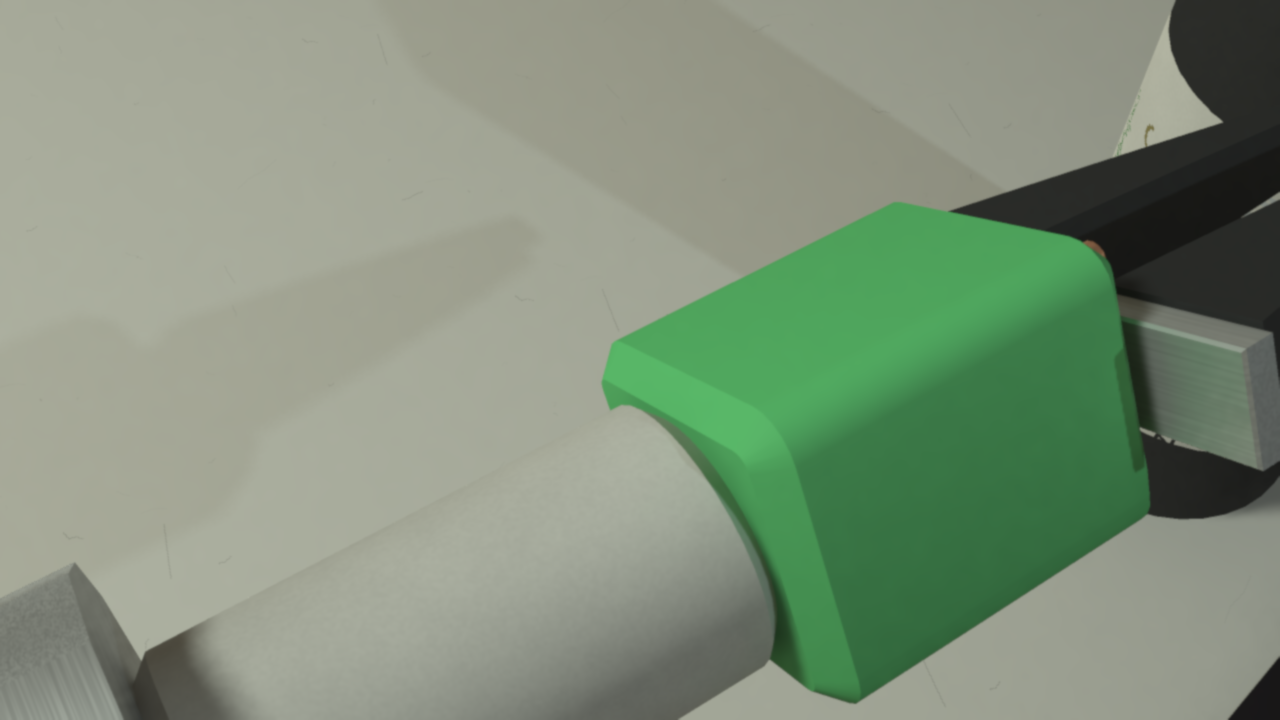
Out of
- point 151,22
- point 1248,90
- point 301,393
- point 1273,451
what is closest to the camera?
point 1273,451

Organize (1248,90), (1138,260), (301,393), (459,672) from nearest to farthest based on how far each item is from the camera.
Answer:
(459,672) → (1138,260) → (1248,90) → (301,393)

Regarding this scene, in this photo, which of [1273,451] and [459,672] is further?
[1273,451]

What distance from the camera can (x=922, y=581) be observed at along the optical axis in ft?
0.608

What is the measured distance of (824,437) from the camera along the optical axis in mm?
172

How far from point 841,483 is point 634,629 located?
0.032 meters

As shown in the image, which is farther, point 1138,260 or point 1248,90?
point 1248,90

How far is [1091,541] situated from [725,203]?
0.333 meters

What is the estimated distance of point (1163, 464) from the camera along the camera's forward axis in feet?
1.367

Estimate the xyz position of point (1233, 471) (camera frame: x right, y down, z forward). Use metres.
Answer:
(0.181, 0.034, 0.415)

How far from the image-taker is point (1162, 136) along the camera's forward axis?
0.348m

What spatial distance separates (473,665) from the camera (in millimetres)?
165

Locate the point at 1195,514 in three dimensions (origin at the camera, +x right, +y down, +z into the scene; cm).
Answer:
(17.8, 5.0, 43.6)

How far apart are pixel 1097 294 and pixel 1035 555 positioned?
3.8 cm

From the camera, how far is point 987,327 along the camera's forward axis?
182 mm

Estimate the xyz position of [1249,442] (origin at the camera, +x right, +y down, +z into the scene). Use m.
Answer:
(0.083, 0.011, 0.185)

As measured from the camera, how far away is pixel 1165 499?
0.430 metres

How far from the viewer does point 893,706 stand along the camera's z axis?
401 millimetres

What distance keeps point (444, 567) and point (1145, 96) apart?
0.865ft

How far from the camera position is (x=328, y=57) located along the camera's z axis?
56.7cm

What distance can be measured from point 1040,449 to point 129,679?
0.125 metres

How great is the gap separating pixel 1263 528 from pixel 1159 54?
0.172 metres

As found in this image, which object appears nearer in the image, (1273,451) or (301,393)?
(1273,451)
